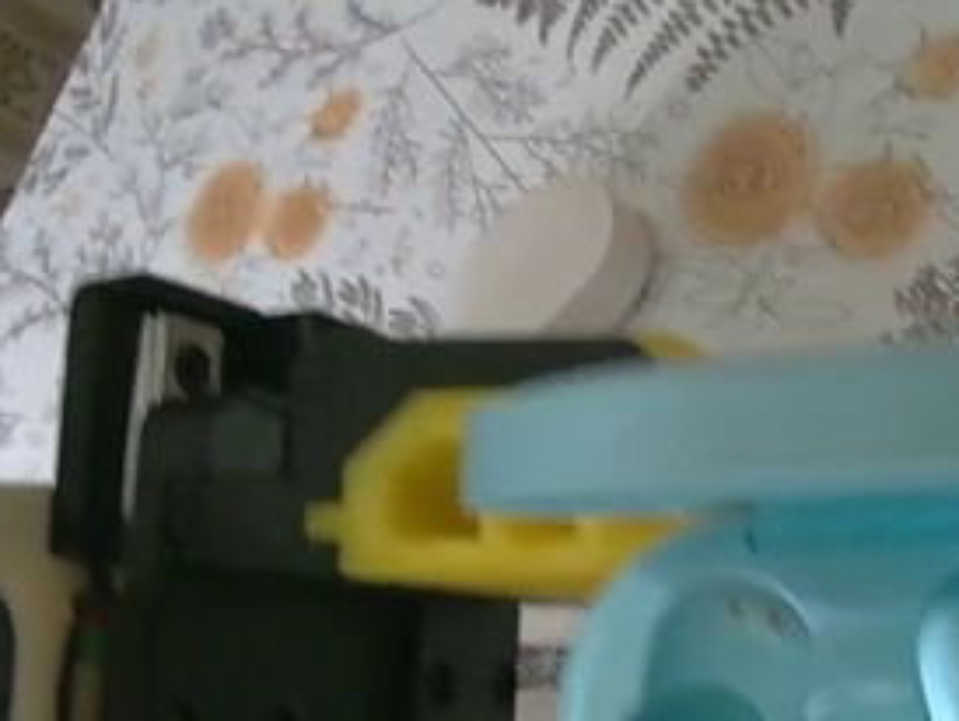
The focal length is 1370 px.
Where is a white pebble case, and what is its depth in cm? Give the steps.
Position in the image: (565, 257)
Edges: (467, 257), (652, 257)
Size in the image = 652 − 467 = 185 px
True size ≈ 5.2 cm
Depth = focal length × true size / size in the image = 1370 × 5.2 / 185 = 38.5 cm
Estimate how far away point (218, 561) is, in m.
0.147
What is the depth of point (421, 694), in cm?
18.2
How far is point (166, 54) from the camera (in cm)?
53.5
